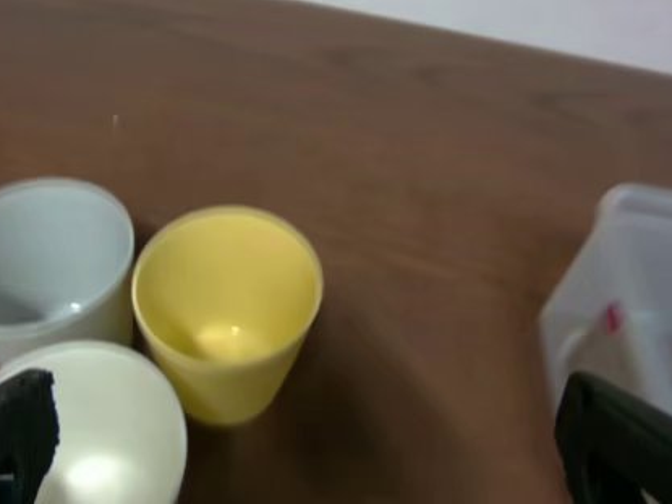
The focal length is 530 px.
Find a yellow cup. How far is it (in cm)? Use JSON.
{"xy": [225, 287], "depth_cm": 27.7}
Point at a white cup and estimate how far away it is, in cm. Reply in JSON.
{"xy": [31, 252], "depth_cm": 25.8}
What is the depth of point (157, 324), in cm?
24.5
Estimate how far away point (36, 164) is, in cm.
36.9
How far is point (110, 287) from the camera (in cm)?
21.6
